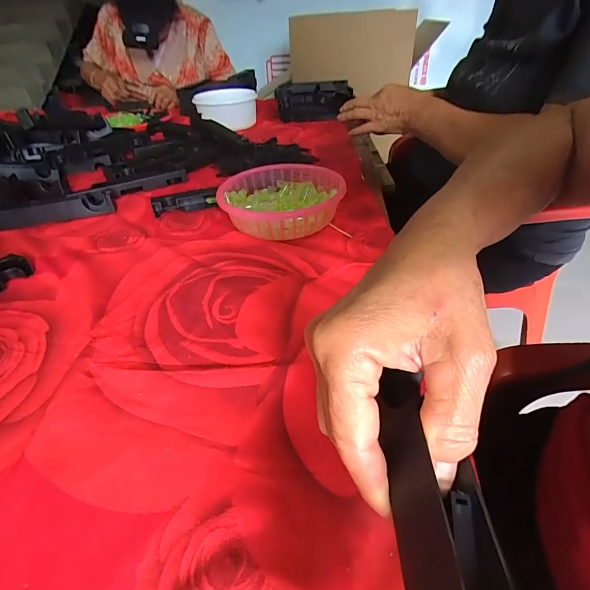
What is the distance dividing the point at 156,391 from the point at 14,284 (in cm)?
26.6

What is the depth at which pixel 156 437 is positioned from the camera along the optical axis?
26.1 centimetres

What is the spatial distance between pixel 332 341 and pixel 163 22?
127.1 centimetres

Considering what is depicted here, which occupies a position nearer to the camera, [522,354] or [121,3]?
[522,354]

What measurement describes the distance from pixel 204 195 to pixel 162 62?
0.89 m

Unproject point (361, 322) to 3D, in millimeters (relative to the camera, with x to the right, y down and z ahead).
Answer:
(28, 12, 152)

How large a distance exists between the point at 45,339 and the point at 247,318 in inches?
7.59

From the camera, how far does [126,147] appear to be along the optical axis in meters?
0.74

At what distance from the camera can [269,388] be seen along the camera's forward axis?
0.29m

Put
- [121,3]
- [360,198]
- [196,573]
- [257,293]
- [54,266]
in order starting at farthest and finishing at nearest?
[121,3] > [360,198] > [54,266] > [257,293] > [196,573]

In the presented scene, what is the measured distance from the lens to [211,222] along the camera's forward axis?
0.51 m

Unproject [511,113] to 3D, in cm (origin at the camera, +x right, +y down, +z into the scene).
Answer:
(27.0, -22.6, 45.5)

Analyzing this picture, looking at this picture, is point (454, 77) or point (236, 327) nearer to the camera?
point (236, 327)

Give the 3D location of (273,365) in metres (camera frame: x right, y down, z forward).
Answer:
(-0.018, 0.059, 0.303)

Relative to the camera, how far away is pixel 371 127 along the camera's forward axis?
2.114 feet

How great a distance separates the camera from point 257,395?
28.3 cm

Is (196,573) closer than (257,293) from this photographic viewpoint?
Yes

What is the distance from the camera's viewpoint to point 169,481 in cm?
23.6

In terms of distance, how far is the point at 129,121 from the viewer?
3.014ft

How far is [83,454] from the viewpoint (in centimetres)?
25.0

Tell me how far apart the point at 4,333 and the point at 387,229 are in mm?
436

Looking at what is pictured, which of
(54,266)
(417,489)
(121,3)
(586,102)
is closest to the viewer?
(417,489)

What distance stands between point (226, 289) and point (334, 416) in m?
0.26
